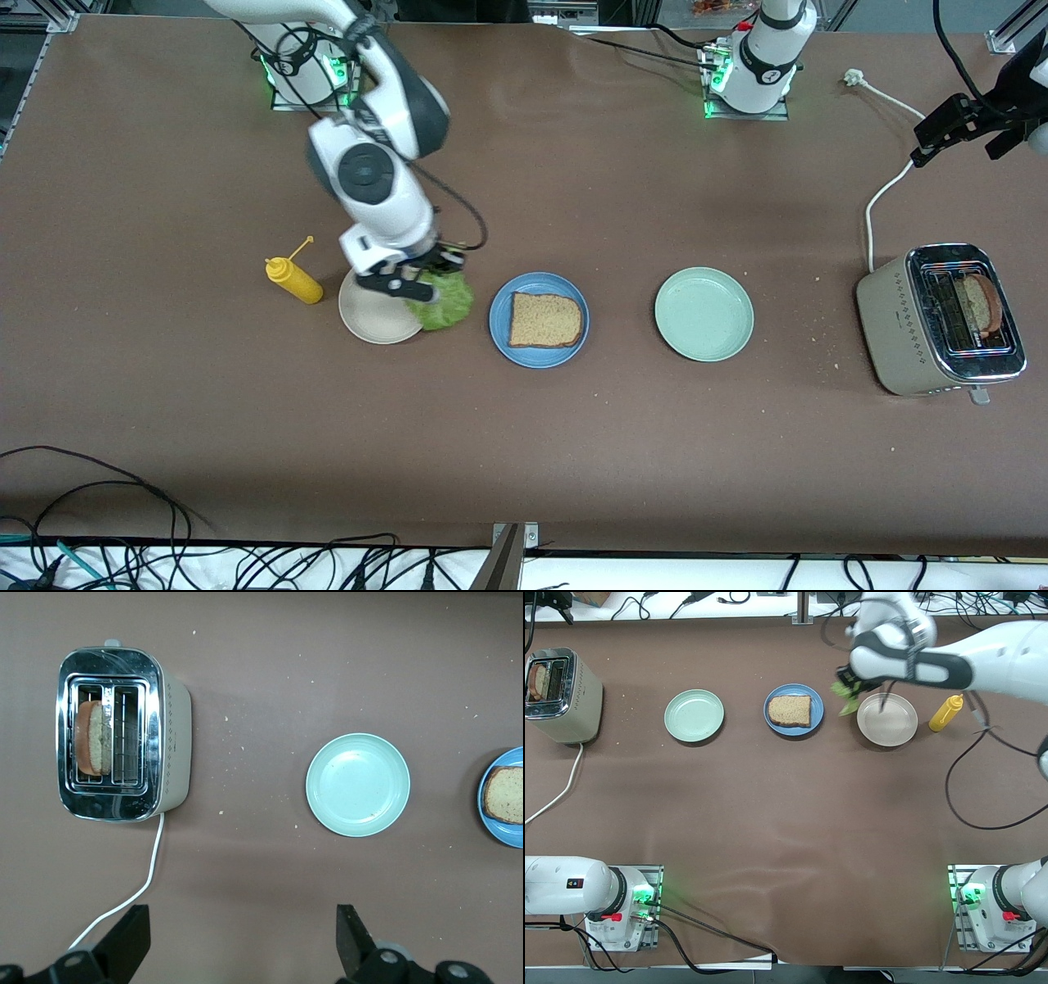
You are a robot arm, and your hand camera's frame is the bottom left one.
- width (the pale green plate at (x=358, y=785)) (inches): 7.8
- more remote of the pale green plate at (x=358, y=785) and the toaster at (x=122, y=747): pale green plate
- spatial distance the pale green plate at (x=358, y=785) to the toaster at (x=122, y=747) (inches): 16.6
